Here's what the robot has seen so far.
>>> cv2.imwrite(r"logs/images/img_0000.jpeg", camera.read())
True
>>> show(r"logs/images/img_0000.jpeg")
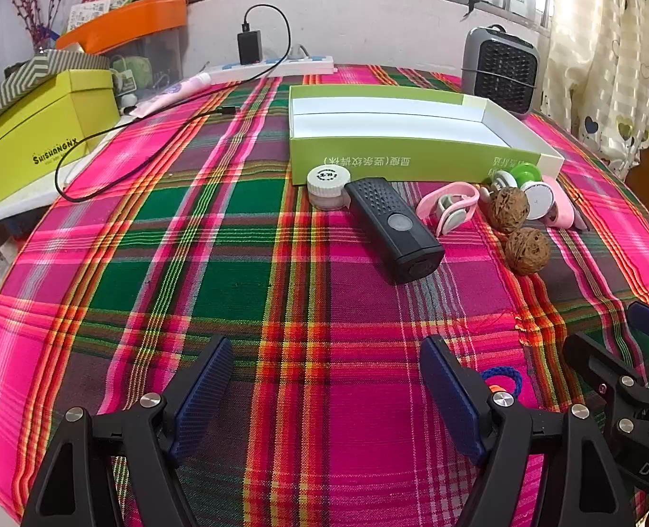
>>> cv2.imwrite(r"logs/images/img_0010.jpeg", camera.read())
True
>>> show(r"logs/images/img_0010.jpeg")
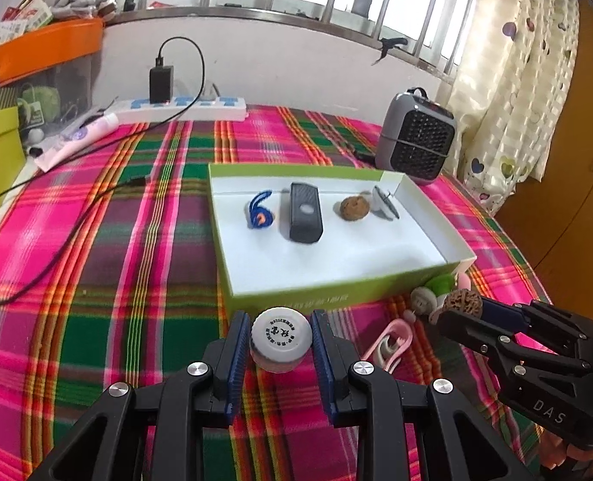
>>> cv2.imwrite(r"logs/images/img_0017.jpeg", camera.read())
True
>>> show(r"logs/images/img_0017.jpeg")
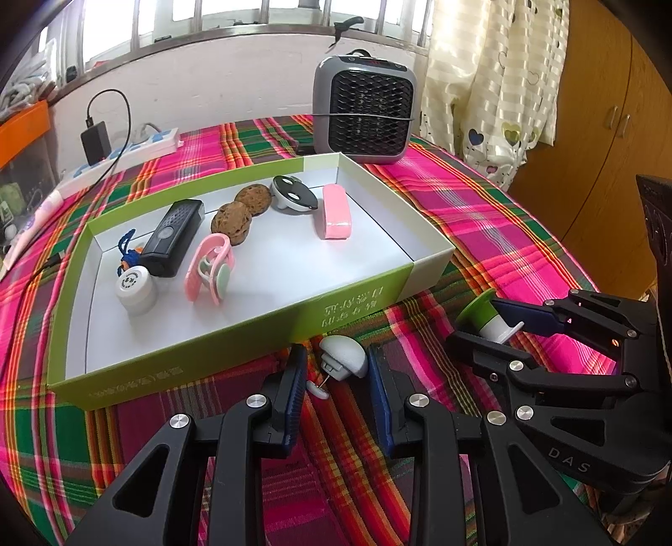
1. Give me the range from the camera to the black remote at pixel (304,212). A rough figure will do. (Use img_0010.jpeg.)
23 cm
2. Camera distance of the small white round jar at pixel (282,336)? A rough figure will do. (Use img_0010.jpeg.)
11 cm
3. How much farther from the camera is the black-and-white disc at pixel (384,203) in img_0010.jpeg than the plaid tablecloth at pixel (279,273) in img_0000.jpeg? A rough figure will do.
12 cm
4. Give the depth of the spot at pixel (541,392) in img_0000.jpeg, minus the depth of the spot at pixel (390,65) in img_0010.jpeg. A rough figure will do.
-46 cm
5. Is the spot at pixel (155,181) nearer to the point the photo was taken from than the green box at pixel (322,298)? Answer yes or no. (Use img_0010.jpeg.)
No
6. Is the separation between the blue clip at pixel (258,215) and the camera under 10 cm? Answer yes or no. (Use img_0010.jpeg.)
No
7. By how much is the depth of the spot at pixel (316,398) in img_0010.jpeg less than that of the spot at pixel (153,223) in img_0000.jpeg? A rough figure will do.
4 cm
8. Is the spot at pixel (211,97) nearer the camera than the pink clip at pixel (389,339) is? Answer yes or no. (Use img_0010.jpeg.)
No
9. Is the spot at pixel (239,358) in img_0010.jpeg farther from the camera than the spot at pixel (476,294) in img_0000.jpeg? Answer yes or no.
No
